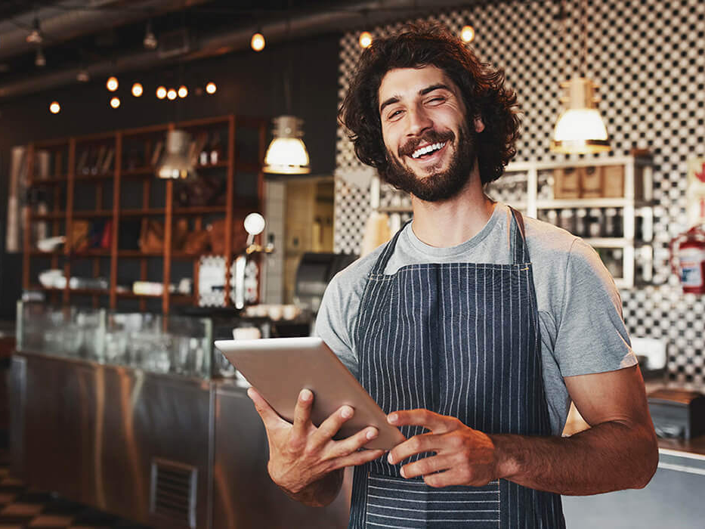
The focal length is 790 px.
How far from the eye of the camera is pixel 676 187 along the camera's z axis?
16.1 ft

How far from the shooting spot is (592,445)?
130 centimetres

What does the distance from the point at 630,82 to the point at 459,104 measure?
13.0 feet

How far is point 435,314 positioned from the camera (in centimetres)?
155

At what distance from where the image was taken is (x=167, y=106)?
26.8 feet

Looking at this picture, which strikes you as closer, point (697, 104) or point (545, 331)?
point (545, 331)

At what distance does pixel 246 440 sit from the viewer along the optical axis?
366 centimetres

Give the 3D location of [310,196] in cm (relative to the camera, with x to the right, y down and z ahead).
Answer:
(-41, -66, 760)

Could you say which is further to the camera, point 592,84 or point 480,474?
point 592,84

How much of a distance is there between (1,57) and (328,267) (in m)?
4.31

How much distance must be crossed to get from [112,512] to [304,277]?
5.76ft

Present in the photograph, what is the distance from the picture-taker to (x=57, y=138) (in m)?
9.31

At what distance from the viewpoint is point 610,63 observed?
17.2 ft

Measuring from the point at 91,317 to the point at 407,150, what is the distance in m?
3.59

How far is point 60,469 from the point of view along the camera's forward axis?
187 inches

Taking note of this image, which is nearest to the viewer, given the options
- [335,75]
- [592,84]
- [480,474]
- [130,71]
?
[480,474]

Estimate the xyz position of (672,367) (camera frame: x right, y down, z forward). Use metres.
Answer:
(2.01, 0.65, 4.91)

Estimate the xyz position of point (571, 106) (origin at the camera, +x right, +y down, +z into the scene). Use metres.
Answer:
(1.02, -0.74, 3.66)

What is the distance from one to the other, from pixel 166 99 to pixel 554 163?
445 cm

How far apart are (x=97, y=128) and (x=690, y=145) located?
21.2 ft

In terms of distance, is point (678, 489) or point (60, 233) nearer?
point (678, 489)

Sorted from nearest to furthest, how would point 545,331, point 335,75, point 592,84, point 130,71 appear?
point 545,331, point 592,84, point 335,75, point 130,71

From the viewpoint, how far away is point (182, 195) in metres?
7.36
